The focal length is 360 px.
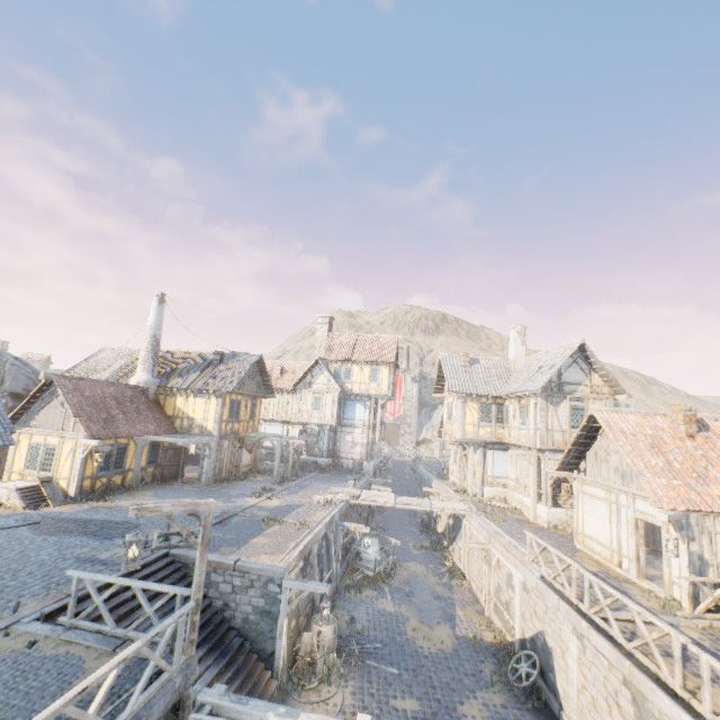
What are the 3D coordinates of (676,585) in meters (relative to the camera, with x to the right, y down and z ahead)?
(9.70, 6.91, 11.03)

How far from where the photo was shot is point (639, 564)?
41.4 ft

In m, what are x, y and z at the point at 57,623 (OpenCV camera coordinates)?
(-6.88, 6.01, 8.20)

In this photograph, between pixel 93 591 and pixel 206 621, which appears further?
pixel 206 621

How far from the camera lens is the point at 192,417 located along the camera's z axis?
2334 cm

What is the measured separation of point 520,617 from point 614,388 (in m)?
12.9

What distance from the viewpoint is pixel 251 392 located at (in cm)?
2642

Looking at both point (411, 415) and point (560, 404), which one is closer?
point (560, 404)

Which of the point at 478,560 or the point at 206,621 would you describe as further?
the point at 478,560

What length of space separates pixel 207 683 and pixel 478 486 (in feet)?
61.5

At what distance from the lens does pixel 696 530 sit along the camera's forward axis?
10.8m

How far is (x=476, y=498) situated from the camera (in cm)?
2358

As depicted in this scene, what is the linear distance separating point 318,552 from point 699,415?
1642 centimetres

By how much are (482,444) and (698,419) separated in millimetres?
11959

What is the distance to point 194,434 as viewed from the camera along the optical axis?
23.2m

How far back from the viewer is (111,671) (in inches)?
202

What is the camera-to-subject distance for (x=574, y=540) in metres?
16.2

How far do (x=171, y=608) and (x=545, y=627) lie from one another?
1164cm

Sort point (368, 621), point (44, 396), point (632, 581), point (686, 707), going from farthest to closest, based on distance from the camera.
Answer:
1. point (44, 396)
2. point (368, 621)
3. point (632, 581)
4. point (686, 707)

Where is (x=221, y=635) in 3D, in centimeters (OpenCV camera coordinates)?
(-420, 832, 1089)

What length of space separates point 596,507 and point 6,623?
740 inches

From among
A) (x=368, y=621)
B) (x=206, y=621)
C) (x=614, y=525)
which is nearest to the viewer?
(x=206, y=621)

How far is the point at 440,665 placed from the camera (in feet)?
40.8
